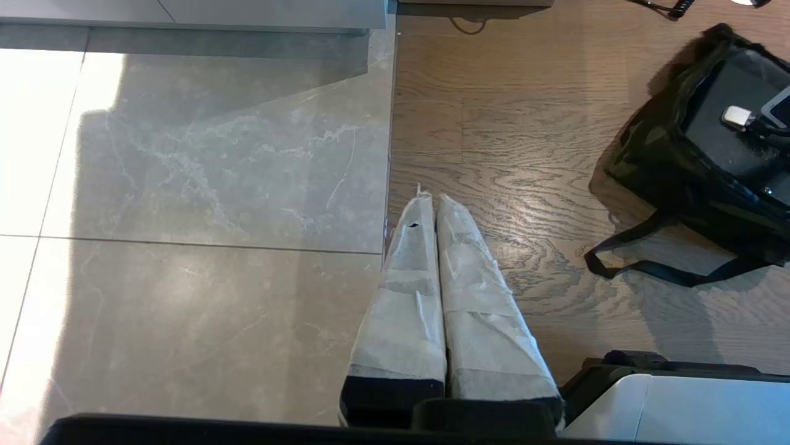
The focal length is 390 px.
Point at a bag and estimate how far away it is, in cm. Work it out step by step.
Pixel: (698, 167)
Edge pixels: (687, 67), (687, 286)
Apparent size = 286 - 67 = 219 px
True size ~ 33.8 cm
Distance = focal length * true size / apparent size = 390 * 33.8 / 219 = 60.2 cm
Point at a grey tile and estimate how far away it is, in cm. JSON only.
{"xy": [193, 331], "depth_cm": 61.3}
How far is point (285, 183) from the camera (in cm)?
66.8
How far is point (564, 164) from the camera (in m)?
0.674
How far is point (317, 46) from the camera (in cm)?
72.7
